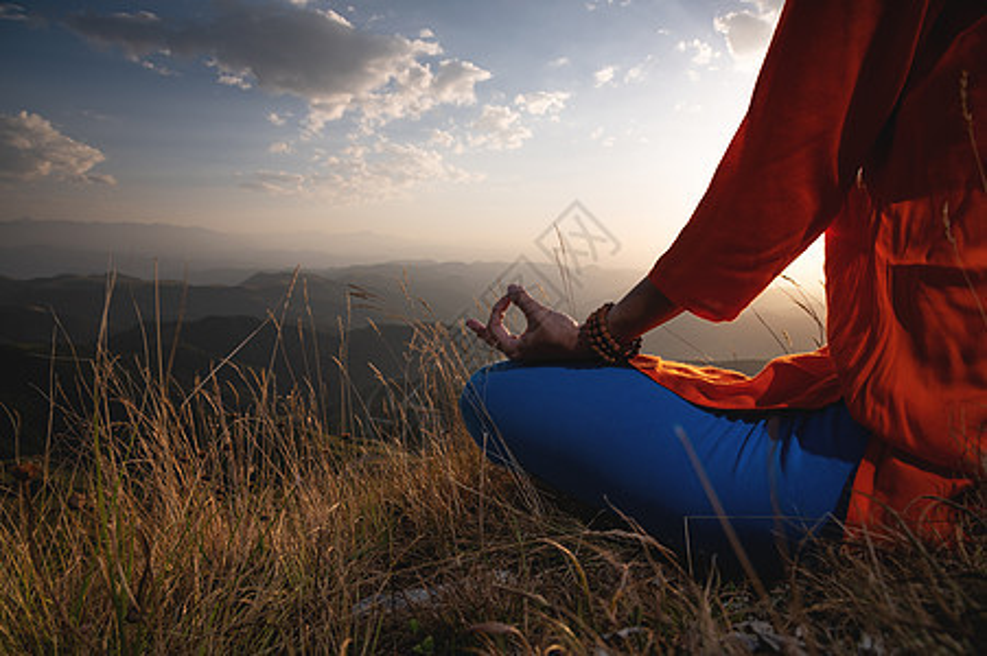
1. How far back from the lens is the beaded bracelet, in centimetres?
Approx. 71.9 cm
2. Estimate the camera's range to the surface at [626, 405]. Give it in centimetres.
Approx. 65.9 cm
3. Need to know the nearer one: the surface at [957, 171] or the surface at [648, 466].
The surface at [957, 171]
4. What distance separates the surface at [929, 272] from the camera, in centimetres?
Approx. 52.5 cm
